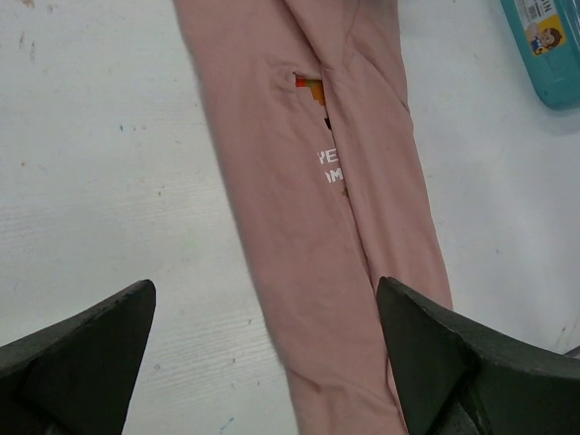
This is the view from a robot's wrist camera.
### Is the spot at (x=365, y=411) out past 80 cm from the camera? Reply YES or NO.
NO.

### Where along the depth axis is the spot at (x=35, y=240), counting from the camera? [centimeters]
Approximately 28.7 cm.

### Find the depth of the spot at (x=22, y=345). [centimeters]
Approximately 8.5 cm.

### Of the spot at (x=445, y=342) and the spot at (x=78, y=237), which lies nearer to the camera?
The spot at (x=445, y=342).

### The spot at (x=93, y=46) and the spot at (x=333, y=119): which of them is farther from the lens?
The spot at (x=333, y=119).

